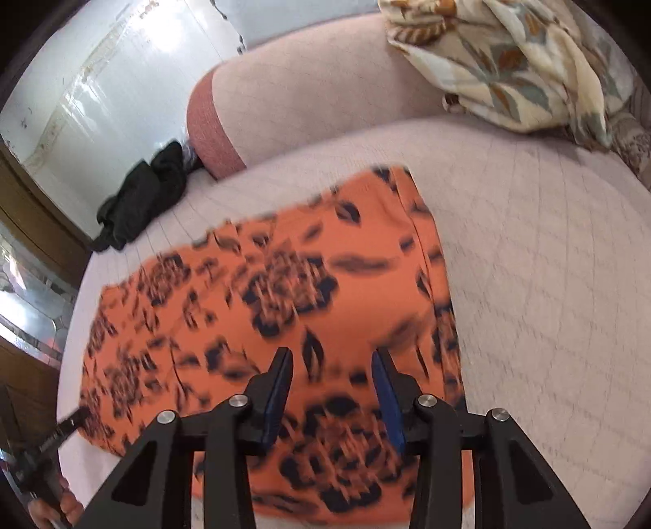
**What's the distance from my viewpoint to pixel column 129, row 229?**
14.5 inches

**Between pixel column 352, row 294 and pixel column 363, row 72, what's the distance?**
13.5 inches

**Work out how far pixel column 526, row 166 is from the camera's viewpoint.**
7.6 inches

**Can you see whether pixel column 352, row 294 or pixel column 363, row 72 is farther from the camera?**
pixel column 363, row 72

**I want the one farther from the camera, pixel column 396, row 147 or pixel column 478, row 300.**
pixel column 396, row 147

